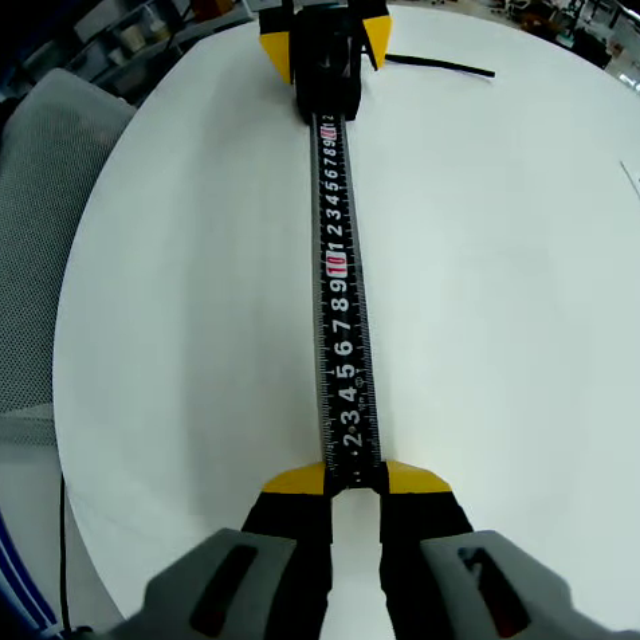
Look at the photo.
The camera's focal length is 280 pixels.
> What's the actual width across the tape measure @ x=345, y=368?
2.2 centimetres.
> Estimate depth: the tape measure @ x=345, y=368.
11.7 centimetres.
